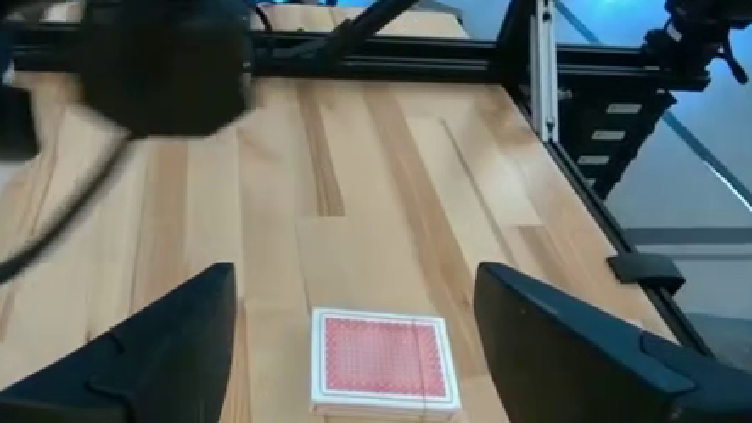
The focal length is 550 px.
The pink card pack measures 6.3 cm across.
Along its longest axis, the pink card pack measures 9.1 cm.
